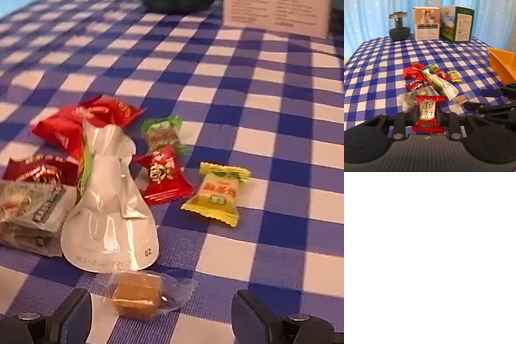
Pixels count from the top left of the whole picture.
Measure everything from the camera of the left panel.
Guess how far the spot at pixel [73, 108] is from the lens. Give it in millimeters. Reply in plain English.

The photo places the spot at pixel [73, 108] at a depth of 303 mm.

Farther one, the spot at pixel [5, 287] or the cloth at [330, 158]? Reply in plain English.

For the spot at pixel [5, 287] versus the cloth at [330, 158], the deeper object is the cloth at [330, 158].

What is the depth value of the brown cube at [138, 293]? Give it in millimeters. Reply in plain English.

In this image, the depth of the brown cube at [138, 293] is roughly 187 mm.

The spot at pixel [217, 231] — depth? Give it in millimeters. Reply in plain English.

The camera sees the spot at pixel [217, 231] at a depth of 232 mm.

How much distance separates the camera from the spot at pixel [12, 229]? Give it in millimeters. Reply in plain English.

Measured from the camera, the spot at pixel [12, 229] is 218 mm away.

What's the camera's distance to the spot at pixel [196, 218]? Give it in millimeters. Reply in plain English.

The spot at pixel [196, 218] sits 242 mm from the camera.

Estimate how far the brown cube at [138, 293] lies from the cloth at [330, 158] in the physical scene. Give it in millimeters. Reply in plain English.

The actual distance between the cloth at [330, 158] and the brown cube at [138, 293] is close to 171 mm.

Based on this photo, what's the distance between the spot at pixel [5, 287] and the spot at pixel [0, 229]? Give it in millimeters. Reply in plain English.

The direct distance between the spot at pixel [5, 287] and the spot at pixel [0, 229] works out to 34 mm.

